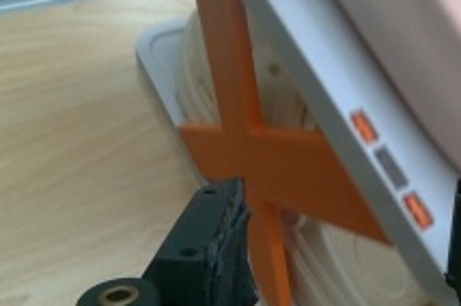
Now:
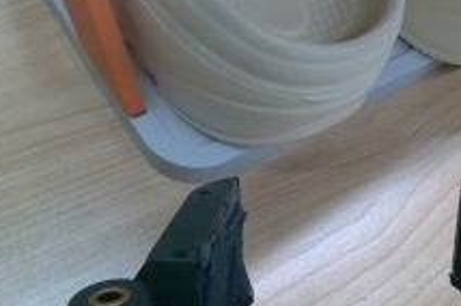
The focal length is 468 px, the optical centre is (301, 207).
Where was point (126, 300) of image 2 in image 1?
on the gripper
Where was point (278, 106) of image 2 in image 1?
out of view
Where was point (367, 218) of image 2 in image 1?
out of view
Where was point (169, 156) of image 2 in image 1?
out of view
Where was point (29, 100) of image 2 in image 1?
out of view
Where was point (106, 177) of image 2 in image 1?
out of view
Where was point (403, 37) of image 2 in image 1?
out of view
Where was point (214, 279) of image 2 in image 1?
on the gripper
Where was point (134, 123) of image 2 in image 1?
out of view
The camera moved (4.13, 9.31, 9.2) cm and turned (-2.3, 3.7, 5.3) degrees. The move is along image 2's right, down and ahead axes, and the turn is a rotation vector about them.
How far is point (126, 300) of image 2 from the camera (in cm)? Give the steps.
Same point in image 1: it moves with the camera, so can't triangulate
Depth ~ 7.0 cm
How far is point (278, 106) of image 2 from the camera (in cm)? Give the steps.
Same point in image 1: out of view, so can't triangulate
Depth ~ 14.7 cm
